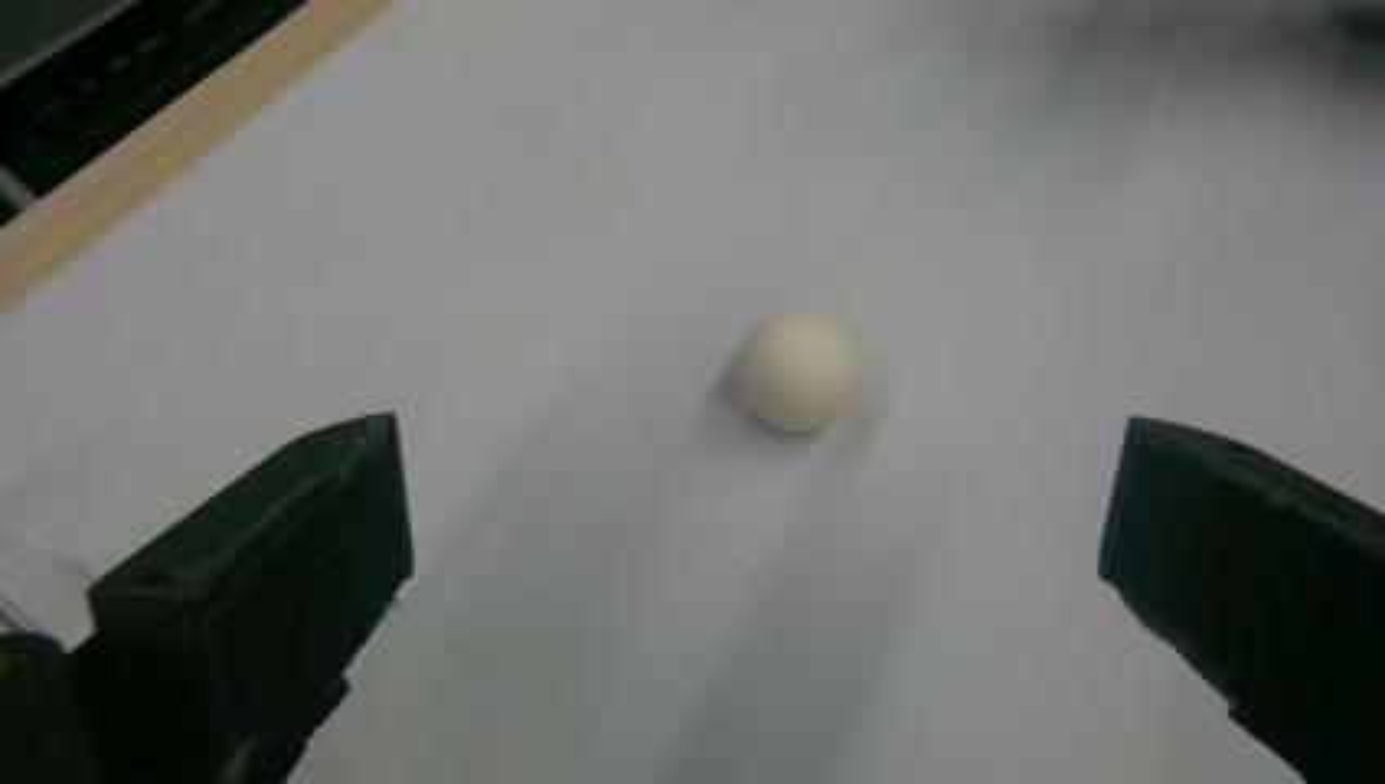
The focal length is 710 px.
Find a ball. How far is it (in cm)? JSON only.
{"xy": [795, 374], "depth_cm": 21.6}
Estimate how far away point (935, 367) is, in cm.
25.2
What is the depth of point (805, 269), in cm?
28.1
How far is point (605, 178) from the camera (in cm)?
32.0
